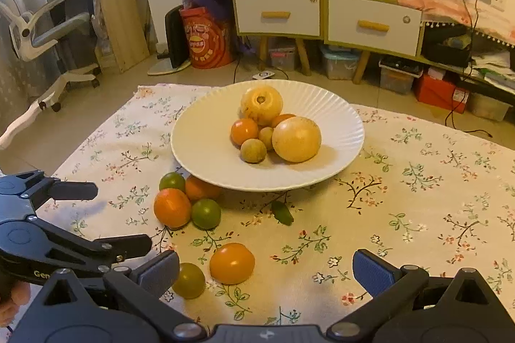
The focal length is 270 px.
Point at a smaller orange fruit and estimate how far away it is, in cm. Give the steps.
Location: (245, 129)
Edges: (230, 136), (257, 124)
Span in the image = √((257 - 230)² + (136 - 124)²) = 30 px
Real span ≈ 3.3 cm
Depth = focal length × real span / span in the image = 270 × 3.3 / 30 = 29.7 cm
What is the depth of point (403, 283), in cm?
7.8
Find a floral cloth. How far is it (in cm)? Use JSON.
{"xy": [441, 199], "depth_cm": 23.9}
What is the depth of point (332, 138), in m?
0.28
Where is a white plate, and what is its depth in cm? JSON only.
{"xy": [201, 144], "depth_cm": 28.5}
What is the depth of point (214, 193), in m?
0.25
